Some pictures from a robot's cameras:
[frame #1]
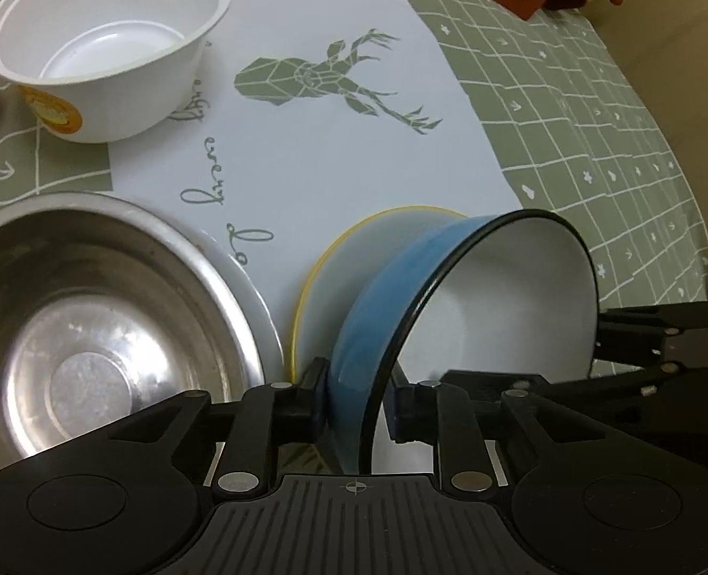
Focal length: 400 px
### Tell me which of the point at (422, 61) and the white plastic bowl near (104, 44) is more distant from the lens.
point at (422, 61)

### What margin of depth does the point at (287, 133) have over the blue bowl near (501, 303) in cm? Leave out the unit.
6.0

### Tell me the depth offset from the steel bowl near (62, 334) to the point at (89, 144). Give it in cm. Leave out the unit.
2.9

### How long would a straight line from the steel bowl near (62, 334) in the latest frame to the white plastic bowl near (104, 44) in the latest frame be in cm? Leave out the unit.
20.7

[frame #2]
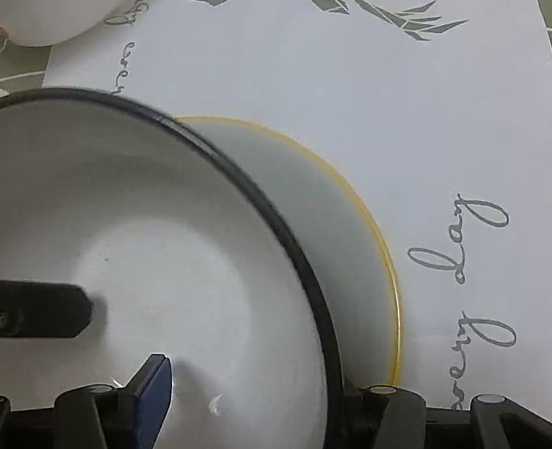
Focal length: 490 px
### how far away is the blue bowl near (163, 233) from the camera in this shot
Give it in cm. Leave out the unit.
15.2

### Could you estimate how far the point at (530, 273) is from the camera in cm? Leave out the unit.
19.1

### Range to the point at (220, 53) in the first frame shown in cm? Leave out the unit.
24.2

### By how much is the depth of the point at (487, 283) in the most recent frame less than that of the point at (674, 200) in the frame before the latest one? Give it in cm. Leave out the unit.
30.3

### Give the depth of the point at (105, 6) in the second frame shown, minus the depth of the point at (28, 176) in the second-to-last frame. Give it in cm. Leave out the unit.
10.5

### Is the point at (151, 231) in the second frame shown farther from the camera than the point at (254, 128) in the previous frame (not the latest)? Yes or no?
no

